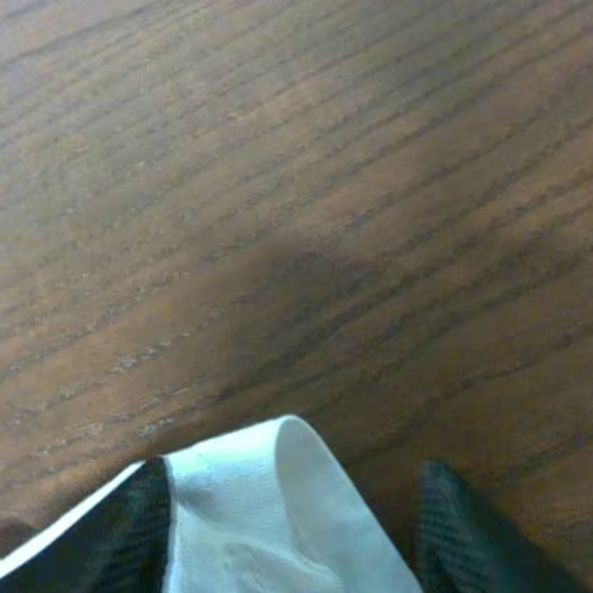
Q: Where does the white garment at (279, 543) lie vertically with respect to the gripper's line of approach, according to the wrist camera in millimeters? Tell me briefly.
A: Approximately 4 millimeters down.
